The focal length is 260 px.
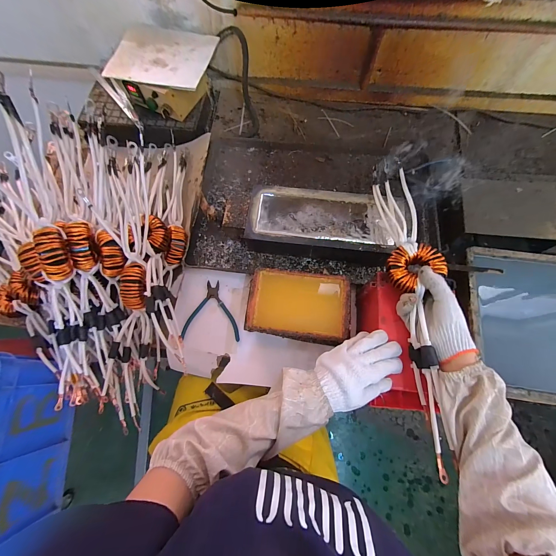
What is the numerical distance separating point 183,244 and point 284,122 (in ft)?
1.606

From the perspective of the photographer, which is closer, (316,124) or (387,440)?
(316,124)

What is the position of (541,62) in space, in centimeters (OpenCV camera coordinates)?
(67.7, -55.4, 66.2)

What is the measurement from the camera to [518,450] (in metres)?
0.304

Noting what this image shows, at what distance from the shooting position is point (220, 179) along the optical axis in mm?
697

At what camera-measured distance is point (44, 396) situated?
1.749 ft

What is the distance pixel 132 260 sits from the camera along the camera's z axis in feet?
1.616

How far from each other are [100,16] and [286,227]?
768 mm

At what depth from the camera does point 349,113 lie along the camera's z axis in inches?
30.51

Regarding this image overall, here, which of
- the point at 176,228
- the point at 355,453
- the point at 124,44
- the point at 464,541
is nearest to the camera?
the point at 464,541

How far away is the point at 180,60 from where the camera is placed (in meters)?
0.635

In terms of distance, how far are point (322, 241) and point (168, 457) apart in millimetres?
436

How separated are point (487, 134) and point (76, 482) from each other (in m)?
1.992

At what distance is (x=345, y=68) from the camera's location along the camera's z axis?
2.411 feet

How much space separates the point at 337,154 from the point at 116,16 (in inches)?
27.07

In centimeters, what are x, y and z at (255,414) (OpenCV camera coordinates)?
(-3.1, 19.0, 35.8)

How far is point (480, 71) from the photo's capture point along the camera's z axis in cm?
69.7

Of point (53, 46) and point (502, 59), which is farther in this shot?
point (53, 46)

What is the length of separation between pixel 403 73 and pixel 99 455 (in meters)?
1.872

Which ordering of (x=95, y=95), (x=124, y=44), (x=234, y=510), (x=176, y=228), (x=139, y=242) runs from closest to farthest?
(x=234, y=510)
(x=139, y=242)
(x=176, y=228)
(x=124, y=44)
(x=95, y=95)

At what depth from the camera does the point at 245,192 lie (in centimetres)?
67.9

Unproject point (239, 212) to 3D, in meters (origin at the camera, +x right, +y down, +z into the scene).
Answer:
(-0.088, -0.148, 0.582)

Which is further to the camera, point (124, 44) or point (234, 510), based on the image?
point (124, 44)
